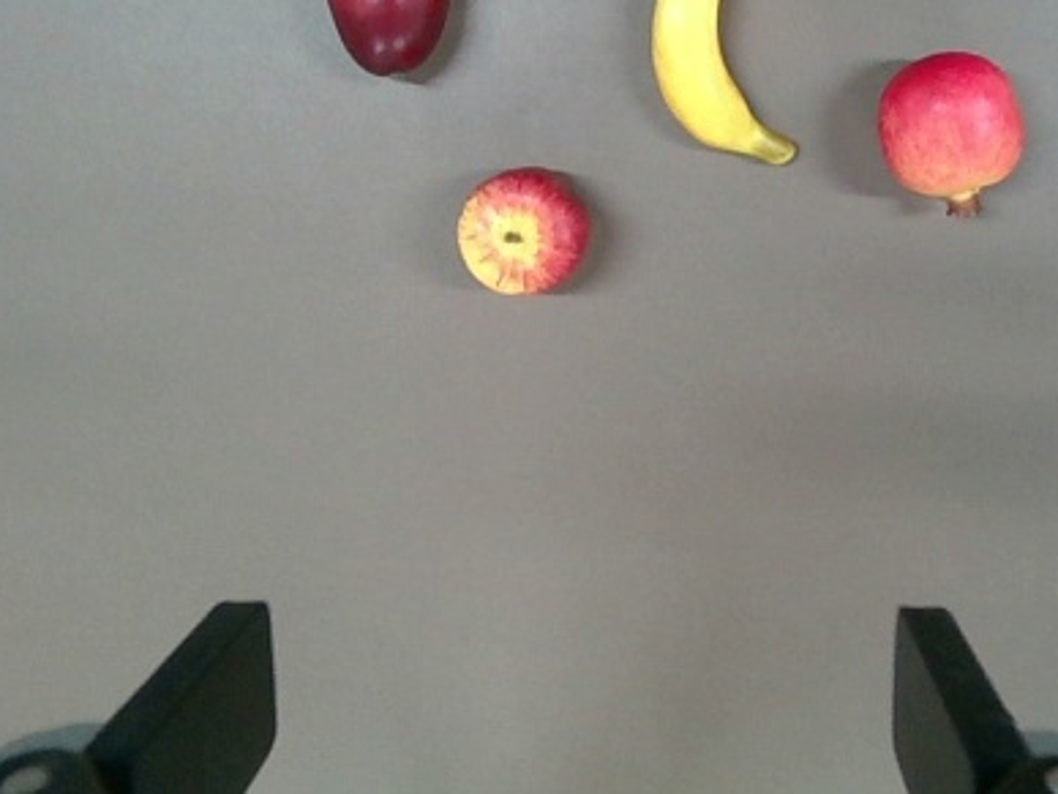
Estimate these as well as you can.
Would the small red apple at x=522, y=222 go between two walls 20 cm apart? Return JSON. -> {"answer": true}
